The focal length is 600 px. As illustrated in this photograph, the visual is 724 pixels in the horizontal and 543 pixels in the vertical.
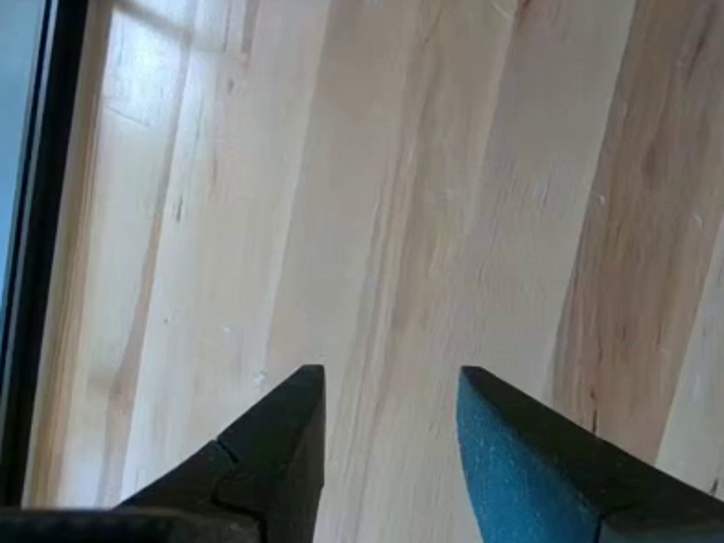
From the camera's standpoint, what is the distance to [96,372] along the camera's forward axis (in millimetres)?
365

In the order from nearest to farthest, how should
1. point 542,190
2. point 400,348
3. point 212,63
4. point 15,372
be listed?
point 542,190 → point 400,348 → point 212,63 → point 15,372

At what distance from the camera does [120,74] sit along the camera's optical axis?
35.9 cm

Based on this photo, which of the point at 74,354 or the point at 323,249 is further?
the point at 74,354

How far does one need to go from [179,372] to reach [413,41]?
0.694ft

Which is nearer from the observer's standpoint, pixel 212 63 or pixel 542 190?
pixel 542 190

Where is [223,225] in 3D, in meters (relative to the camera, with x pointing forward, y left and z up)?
(0.317, 0.074, 0.024)

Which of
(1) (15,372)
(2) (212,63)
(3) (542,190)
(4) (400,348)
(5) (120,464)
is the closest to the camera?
(3) (542,190)

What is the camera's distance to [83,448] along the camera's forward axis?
1.212 ft

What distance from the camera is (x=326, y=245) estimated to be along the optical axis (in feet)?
0.935

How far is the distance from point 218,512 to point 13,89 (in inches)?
87.71

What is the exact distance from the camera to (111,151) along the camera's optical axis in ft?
1.187

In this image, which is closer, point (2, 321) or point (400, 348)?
point (400, 348)

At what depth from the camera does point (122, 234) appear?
35.5 cm

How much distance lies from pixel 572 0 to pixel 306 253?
15.4cm

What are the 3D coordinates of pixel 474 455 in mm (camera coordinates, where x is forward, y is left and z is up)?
(94, -18, -29)

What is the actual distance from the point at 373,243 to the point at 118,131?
0.620 ft

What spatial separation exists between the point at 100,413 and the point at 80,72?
8.53 inches

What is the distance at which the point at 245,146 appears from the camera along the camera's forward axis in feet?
1.020

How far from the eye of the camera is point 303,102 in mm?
294

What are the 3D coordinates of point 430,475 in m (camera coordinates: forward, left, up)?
(0.256, -0.029, -0.089)

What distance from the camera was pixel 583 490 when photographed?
6.4 centimetres

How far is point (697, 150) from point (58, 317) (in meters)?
0.368
